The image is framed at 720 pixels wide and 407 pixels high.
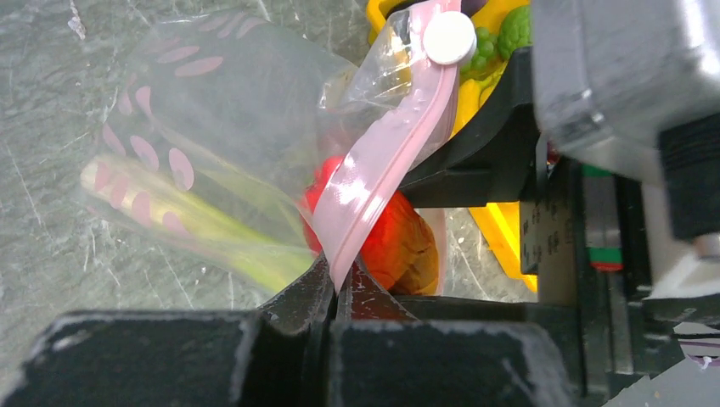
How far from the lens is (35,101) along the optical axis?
1.169 ft

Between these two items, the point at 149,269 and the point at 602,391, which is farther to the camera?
the point at 149,269

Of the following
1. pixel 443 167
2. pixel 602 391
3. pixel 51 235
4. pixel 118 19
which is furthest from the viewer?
pixel 118 19

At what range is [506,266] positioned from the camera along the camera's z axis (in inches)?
16.70

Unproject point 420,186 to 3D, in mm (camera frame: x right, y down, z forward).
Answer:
(29, -9, 171)

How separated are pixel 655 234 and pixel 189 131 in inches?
15.26

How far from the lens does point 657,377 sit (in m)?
0.462

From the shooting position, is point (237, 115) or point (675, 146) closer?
point (675, 146)

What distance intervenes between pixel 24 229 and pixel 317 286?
1.259 ft

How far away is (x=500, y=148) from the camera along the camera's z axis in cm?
13.3

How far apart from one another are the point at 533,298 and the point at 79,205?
506mm

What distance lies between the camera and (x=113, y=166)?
1.169ft

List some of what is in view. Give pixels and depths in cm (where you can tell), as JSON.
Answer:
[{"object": "zip-top bag", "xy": [228, 102], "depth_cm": 38.6}, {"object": "zipper", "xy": [382, 170], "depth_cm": 12.3}, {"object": "white-green leek", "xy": [195, 225]}]

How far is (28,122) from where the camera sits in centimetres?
35.2

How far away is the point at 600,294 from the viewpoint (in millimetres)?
92

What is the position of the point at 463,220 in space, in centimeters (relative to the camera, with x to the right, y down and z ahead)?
(12.5, 1.8, 44.1)

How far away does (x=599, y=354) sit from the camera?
8.7 cm

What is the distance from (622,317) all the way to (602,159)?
0.054 m
